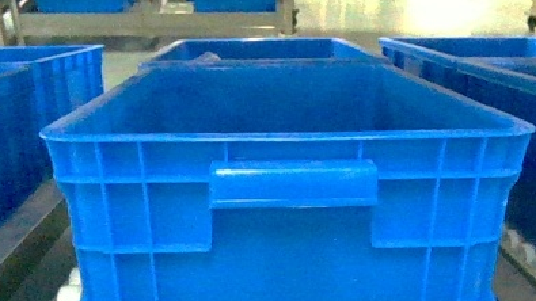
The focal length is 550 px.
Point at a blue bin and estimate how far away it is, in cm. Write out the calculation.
Location: (324, 206)
Edges: (70, 210), (507, 198)
Apparent span = √((507 − 70)² + (210 − 198)²) = 437 px
True span ≈ 28.4 cm
Distance = focal length × true span ÷ apparent span = 550 × 28.4 ÷ 437 = 35.7 cm
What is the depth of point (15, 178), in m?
0.679
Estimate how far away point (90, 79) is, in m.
1.049
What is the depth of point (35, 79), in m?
0.794
